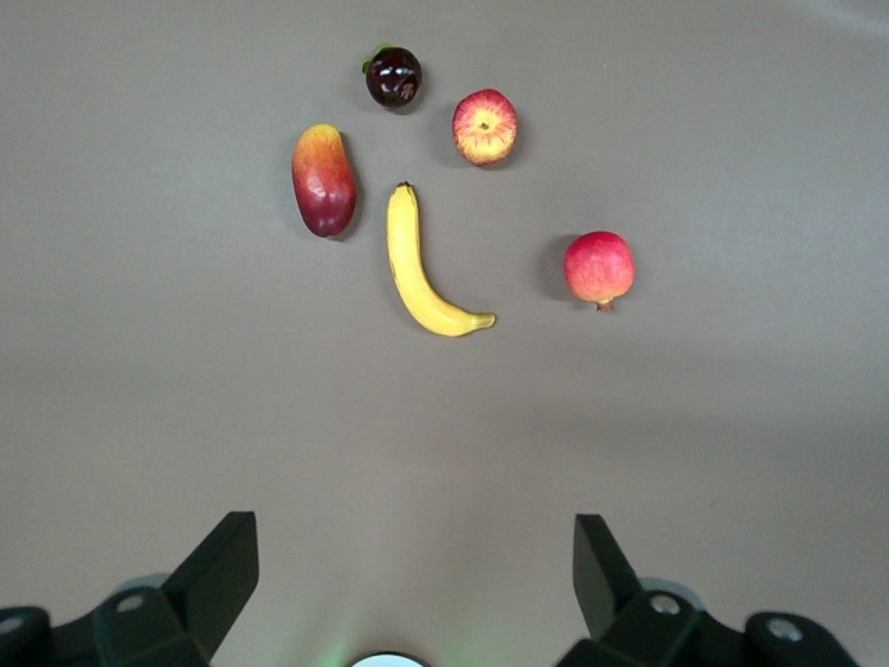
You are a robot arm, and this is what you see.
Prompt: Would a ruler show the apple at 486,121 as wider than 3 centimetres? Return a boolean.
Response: True

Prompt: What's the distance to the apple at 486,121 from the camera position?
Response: The depth is 55.5 centimetres.

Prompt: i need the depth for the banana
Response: Depth: 61.8 centimetres.

